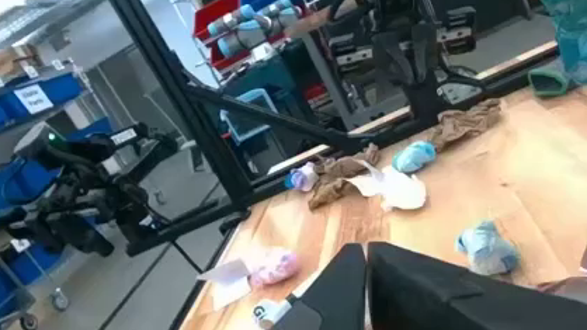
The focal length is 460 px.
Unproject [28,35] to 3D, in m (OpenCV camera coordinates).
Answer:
(-2.626, -1.281, 4.711)

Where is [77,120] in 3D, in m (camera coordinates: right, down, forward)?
(-1.803, -0.374, 3.934)

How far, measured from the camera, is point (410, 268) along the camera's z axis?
0.082 m

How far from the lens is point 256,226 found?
2.382ft

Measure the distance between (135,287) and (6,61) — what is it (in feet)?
6.391

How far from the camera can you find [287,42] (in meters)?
2.715

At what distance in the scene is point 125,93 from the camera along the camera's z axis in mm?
4773

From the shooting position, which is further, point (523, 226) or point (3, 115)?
point (3, 115)

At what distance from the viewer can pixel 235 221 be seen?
78.8 centimetres

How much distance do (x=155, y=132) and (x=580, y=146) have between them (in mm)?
883

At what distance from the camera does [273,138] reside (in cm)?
294.4

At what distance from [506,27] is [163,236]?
4.559 meters

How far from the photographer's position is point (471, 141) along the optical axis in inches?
23.63

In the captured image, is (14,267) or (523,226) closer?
(523,226)

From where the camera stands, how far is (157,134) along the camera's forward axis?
1064mm

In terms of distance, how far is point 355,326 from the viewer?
0.207ft

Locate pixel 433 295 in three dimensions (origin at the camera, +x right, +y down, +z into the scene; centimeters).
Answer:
(2.2, 2.0, 6.9)

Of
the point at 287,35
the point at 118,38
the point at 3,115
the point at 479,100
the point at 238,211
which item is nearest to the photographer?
the point at 479,100

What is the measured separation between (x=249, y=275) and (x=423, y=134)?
359 millimetres

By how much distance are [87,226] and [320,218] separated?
42.8 centimetres

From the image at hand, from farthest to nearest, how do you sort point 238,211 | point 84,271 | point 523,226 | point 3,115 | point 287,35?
point 84,271, point 3,115, point 287,35, point 238,211, point 523,226

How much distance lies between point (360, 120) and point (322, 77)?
345 mm
